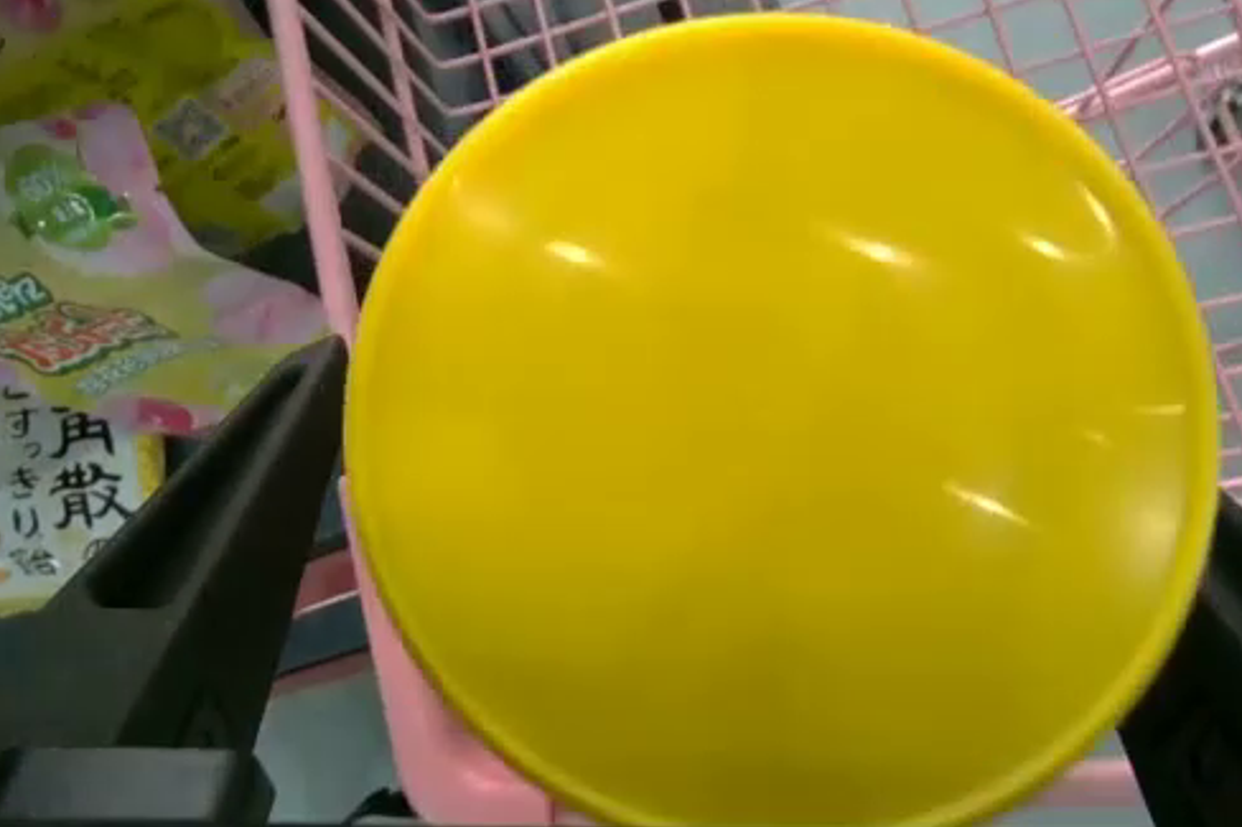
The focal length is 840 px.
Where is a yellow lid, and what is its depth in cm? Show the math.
Pixel: (772, 408)
Edges: (347, 384), (1212, 384)
Span in pixels = 1212 − 347 = 865 px
Physical span ≈ 6.7 cm
Depth = focal length × physical span / span in pixels = 840 × 6.7 / 865 = 6.5 cm
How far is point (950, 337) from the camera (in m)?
0.065
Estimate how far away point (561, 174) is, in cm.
6.8
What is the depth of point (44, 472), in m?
0.432
